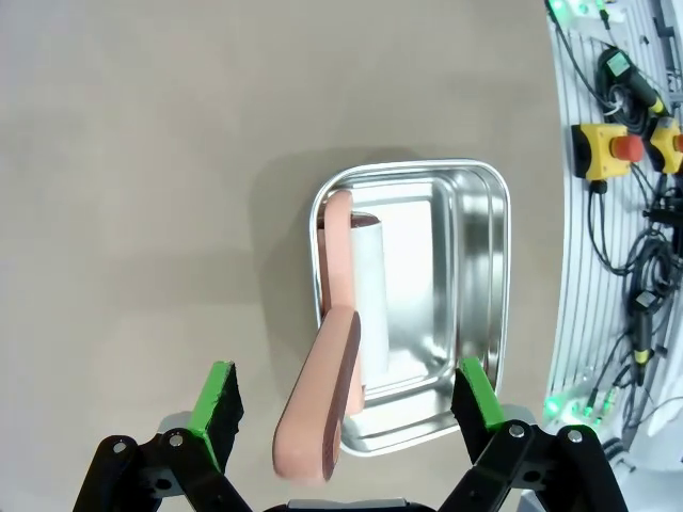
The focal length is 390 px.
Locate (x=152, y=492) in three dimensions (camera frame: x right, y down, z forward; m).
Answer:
(-0.056, 0.068, 0.090)

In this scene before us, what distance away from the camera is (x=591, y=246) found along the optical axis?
0.528 meters

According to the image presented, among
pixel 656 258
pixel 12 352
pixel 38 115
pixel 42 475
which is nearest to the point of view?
pixel 38 115

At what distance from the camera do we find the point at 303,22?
22.3 cm

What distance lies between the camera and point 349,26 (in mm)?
231

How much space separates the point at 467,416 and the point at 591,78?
1.979 ft

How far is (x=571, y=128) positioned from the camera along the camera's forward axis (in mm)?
475

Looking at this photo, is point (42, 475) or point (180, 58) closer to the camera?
point (180, 58)

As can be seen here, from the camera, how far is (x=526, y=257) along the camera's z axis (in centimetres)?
30.9

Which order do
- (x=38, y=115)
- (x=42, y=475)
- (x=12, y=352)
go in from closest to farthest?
(x=38, y=115) → (x=12, y=352) → (x=42, y=475)

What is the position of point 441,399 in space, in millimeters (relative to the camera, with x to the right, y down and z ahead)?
(78, 107, 281)

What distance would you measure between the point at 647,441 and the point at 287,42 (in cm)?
120.5

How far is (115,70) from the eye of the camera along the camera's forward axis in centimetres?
19.7

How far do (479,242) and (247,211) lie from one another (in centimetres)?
15.8

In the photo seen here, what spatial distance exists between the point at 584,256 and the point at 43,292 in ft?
2.188

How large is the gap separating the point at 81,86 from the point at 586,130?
57.5 centimetres

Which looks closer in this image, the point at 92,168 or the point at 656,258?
the point at 92,168

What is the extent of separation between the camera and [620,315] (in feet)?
1.928

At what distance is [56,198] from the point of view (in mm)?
203

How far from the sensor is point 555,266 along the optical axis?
32.2 centimetres

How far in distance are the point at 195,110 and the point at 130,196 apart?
6.8 centimetres

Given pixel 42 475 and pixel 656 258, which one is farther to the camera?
pixel 656 258

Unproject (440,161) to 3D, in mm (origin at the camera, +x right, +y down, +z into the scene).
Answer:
(55, -56, 207)
